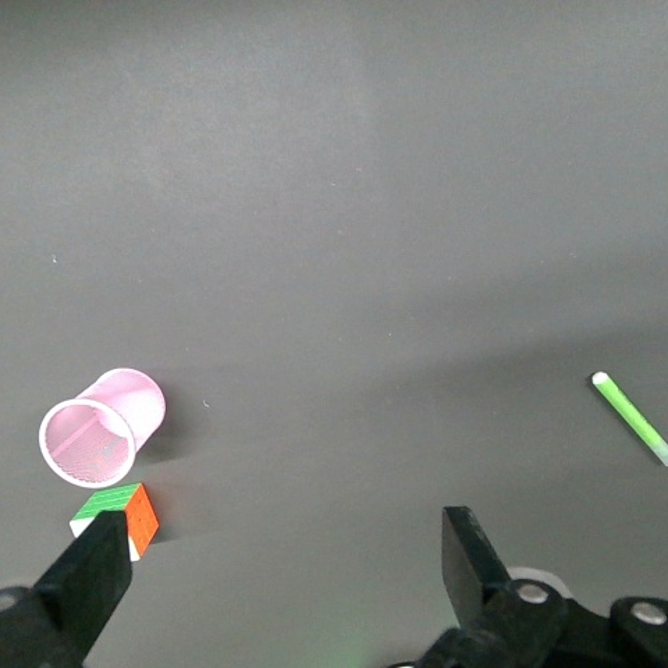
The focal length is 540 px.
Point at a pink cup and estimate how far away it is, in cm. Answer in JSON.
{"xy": [92, 434], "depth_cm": 55.4}
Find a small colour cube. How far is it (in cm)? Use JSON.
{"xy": [130, 500], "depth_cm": 57.8}
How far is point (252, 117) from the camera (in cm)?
49.3
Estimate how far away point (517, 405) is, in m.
0.555
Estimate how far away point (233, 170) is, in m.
0.507
